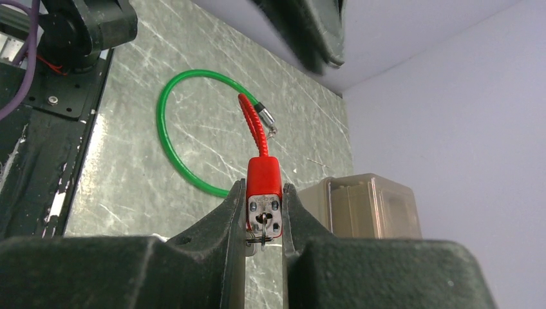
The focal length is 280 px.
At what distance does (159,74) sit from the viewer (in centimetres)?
51.1

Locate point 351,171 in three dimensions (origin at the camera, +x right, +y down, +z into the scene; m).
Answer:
(0.231, 0.058, 0.881)

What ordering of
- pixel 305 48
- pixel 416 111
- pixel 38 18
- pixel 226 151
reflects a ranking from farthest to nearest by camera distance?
pixel 416 111 → pixel 226 151 → pixel 38 18 → pixel 305 48

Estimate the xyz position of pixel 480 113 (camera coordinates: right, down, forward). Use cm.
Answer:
(49.5, -9.7, 67.6)

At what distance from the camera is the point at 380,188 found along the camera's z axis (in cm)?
52.7

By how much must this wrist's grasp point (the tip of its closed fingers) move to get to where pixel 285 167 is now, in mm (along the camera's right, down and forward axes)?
(24, 16, 526)

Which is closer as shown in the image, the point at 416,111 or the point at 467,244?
the point at 467,244

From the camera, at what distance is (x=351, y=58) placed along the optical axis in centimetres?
84.7

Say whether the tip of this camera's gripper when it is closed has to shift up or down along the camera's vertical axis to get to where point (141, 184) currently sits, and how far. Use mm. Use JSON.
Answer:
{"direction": "down", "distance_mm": 30}

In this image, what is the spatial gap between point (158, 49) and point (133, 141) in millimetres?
192

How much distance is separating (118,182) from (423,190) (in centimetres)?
69.6

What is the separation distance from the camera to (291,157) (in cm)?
70.1

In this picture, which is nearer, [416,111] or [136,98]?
[136,98]

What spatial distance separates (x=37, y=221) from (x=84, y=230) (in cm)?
5.2

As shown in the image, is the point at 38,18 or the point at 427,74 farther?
the point at 427,74

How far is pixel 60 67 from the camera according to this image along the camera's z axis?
387 mm

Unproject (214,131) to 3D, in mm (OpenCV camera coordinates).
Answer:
(-128, -45, 560)

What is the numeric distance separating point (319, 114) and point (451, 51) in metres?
0.398

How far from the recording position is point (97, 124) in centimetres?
41.5

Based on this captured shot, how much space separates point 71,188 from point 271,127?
41.7 cm

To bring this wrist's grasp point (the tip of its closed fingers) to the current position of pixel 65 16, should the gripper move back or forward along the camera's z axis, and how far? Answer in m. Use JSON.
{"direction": "forward", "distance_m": 0.164}

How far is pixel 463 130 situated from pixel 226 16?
2.152ft

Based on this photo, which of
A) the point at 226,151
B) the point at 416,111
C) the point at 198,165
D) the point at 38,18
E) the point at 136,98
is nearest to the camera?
the point at 38,18

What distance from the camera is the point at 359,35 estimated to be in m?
0.766

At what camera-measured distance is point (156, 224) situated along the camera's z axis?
43.3 centimetres

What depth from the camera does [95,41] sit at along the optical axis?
1.072 ft

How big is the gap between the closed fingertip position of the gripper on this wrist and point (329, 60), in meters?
0.073
